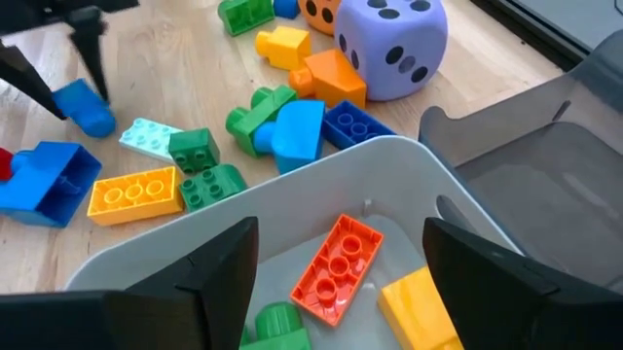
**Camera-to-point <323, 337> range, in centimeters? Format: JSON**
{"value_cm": 19.4}

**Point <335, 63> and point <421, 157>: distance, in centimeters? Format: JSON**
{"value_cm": 16.0}

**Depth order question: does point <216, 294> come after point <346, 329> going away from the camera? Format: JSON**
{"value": false}

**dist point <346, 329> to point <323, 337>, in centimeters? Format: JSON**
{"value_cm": 1.5}

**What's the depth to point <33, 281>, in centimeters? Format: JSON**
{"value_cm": 22.8}

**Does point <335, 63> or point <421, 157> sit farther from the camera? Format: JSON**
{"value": "point <335, 63>"}

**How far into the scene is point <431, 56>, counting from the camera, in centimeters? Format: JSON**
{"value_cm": 27.5}

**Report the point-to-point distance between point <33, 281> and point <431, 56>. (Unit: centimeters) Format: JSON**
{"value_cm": 36.2}

